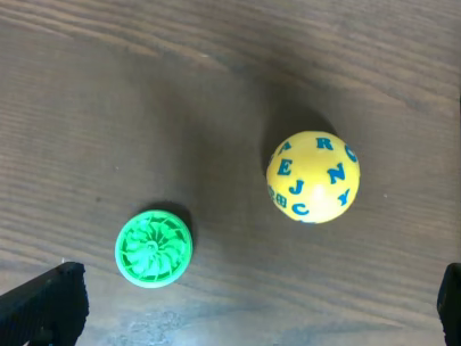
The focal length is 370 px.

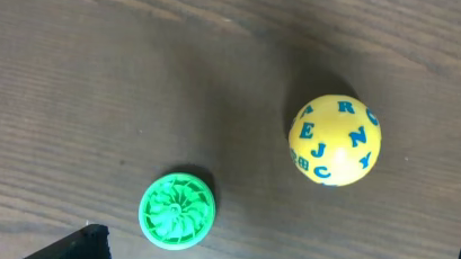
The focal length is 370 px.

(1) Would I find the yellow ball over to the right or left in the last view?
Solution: right
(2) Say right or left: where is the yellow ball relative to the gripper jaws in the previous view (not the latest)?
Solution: right
